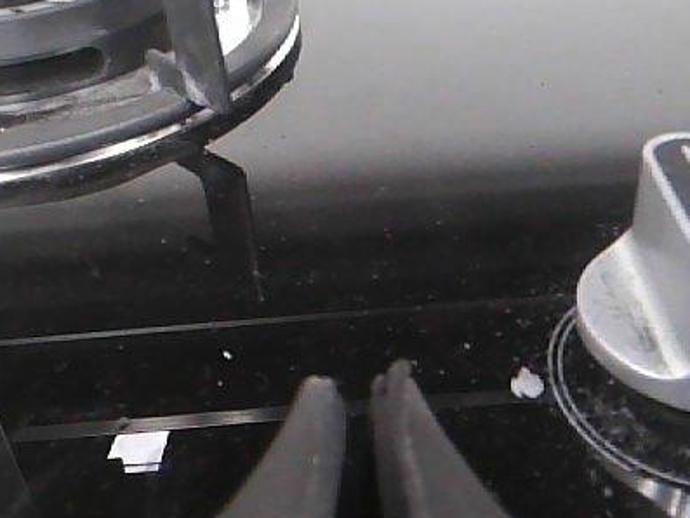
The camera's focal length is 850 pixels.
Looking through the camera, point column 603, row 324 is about 0.159 m away.
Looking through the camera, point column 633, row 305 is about 0.157 m away.
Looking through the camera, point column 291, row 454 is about 0.092 m away.
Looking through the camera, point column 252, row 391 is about 0.178 m away.
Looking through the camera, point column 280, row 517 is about 0.081 m away.
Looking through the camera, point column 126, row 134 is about 0.254 m away.
